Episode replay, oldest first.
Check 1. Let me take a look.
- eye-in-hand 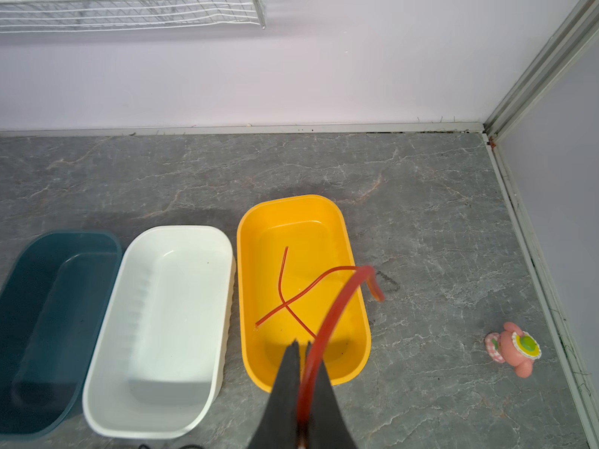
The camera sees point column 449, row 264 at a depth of 42 cm.
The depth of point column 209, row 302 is 40 cm.
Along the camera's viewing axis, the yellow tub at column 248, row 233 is 40 cm out.
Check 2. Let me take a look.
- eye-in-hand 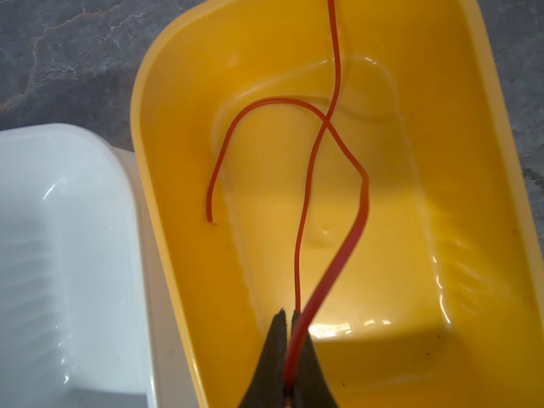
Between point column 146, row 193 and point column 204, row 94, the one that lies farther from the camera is point column 204, row 94.
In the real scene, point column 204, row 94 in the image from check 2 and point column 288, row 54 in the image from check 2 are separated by 6 cm, point to point.
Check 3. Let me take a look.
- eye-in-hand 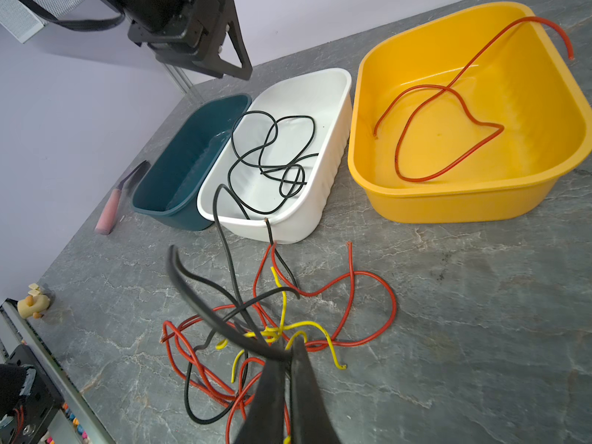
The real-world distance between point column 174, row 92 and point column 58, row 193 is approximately 45 cm.
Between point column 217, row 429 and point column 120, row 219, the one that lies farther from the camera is point column 120, row 219.
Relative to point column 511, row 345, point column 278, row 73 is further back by 39 cm.
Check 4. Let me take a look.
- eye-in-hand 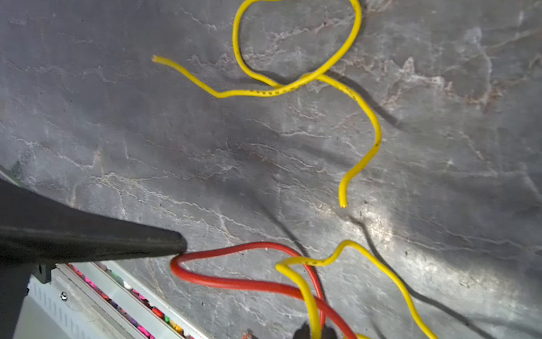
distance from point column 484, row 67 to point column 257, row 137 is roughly 11 cm
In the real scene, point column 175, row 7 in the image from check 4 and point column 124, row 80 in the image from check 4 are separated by 7 cm, point to point.
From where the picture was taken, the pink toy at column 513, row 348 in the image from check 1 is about 32 cm away.
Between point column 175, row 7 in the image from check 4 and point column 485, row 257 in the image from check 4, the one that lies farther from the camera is point column 175, row 7 in the image from check 4.
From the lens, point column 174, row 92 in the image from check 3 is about 81 cm away.
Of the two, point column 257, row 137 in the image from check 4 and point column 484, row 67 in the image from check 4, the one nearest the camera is point column 484, row 67 in the image from check 4.
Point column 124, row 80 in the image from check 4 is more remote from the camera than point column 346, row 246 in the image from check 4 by 8 cm.
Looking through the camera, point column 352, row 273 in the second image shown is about 16 cm away.
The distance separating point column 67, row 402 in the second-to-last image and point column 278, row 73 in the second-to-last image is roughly 65 cm.
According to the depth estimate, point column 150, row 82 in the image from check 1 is 48 cm from the camera.
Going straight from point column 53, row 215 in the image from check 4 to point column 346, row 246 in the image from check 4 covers 12 cm.
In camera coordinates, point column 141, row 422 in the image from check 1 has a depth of 32 cm.
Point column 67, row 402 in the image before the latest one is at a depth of 32 cm.
